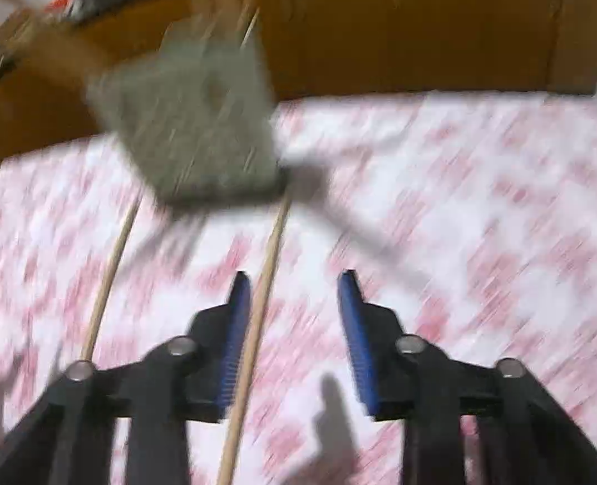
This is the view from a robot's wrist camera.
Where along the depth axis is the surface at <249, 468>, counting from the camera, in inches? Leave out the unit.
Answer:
6.5
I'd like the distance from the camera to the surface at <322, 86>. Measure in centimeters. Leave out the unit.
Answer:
138.5
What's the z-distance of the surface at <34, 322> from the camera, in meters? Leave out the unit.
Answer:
0.247
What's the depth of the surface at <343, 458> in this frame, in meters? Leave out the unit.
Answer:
0.161
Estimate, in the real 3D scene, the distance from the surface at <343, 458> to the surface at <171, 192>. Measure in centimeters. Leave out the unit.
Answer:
25.0
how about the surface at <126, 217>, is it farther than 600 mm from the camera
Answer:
no
